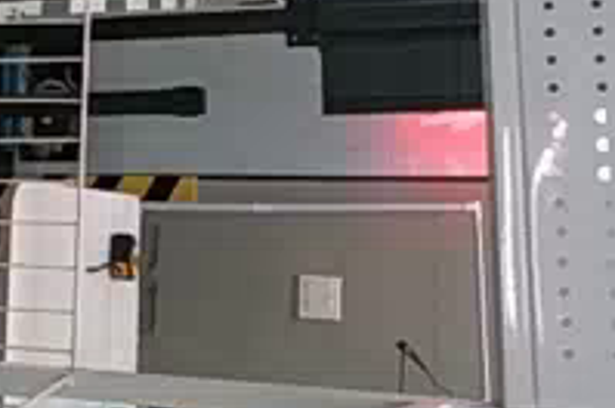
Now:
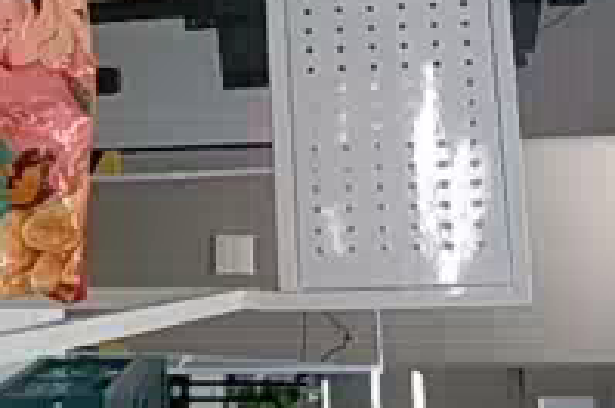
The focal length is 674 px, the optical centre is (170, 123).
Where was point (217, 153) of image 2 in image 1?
[303, 184]
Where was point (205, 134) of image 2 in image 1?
[291, 163]
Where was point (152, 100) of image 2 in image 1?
[239, 122]
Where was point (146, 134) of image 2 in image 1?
[227, 161]
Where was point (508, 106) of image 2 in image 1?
out of view
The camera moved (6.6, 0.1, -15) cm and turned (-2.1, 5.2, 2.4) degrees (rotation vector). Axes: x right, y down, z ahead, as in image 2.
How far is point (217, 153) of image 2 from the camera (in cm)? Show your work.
In image 1: (303, 184)
Lens distortion: small
Without the rotation = (303, 184) rotated by (2.1, -5.2, -2.4) degrees = (242, 154)
Shift in x = 242 - 217 = 25 px
Pixels from centre = 242 - 170 = 72 px
Depth = (focal length * move right - pixels from centre * move ahead) / shift = (674 * 6.6 - 72 * (-15)) / 25 = (4448.4 - (-1080)) / 25 = 5528.4 / 25 = 221.1 cm
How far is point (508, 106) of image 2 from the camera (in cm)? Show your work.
In image 1: out of view, so can't triangulate
Estimated depth ~ 52.2 cm
